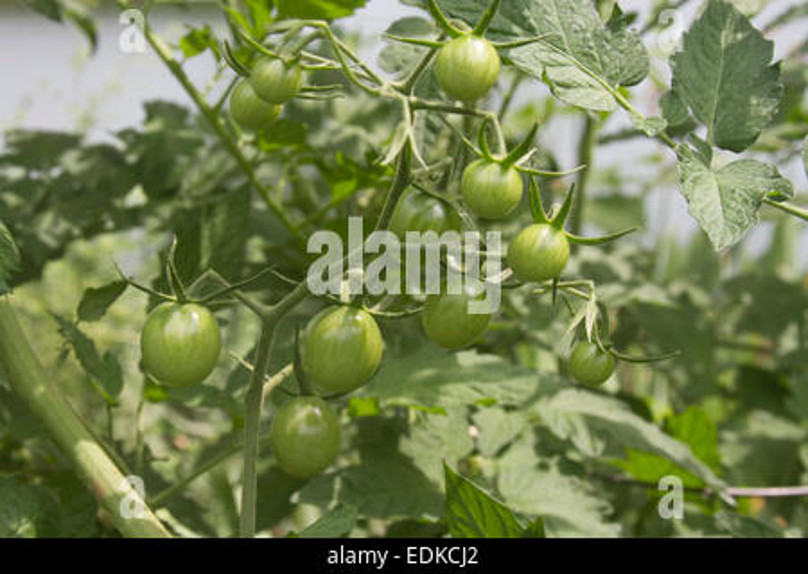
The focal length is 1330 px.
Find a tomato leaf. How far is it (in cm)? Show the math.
Location: (728, 194)
Edges: (681, 189), (790, 196)
Size in pixels = √((790 − 681)² + (196 − 189)²) = 109 px
Physical size ≈ 3.1 cm
Distance = focal length × physical size / size in pixels = 1330 × 3.1 / 109 = 37.8 cm
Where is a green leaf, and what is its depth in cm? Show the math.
Location: (614, 429)
Edges: (539, 400), (722, 483)
Size in pixels = √((722 − 539)² + (483 − 400)²) = 201 px
Physical size ≈ 8.3 cm
Distance = focal length × physical size / size in pixels = 1330 × 8.3 / 201 = 54.9 cm
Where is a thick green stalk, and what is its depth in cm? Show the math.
Location: (266, 354)
Edges: (241, 533), (406, 149)
Size in pixels = √((406 − 241)² + (533 − 149)²) = 418 px
Physical size ≈ 12.3 cm
Distance = focal length × physical size / size in pixels = 1330 × 12.3 / 418 = 39.1 cm
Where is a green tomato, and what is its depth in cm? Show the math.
Location: (340, 348)
Edges: (320, 391), (361, 309)
Size in pixels = √((361 − 320)² + (391 − 309)²) = 92 px
Physical size ≈ 2.5 cm
Distance = focal length × physical size / size in pixels = 1330 × 2.5 / 92 = 36.1 cm
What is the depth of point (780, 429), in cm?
71.1
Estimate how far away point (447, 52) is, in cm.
34.5
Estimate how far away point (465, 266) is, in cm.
37.0
